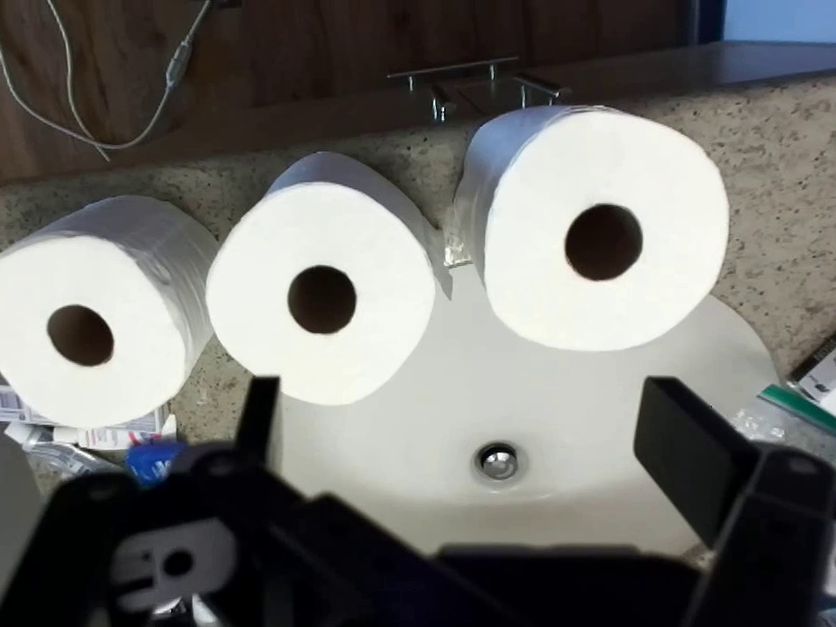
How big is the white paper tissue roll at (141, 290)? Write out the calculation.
Real size ≈ 16.7 cm
Endpoints: (5, 377), (216, 243)
Apparent size = √((216 - 5)² + (377 - 243)²) = 250 px
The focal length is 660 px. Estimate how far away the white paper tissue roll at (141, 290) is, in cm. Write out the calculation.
Depth = focal length · real size / apparent size = 660 · 16.7 / 250 = 44.1 cm
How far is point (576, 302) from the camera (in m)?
0.375
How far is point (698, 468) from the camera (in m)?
0.133
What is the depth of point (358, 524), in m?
0.092
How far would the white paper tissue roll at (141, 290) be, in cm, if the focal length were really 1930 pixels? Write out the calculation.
Depth = focal length · real size / apparent size = 1930 · 16.7 / 250 = 128.9 cm
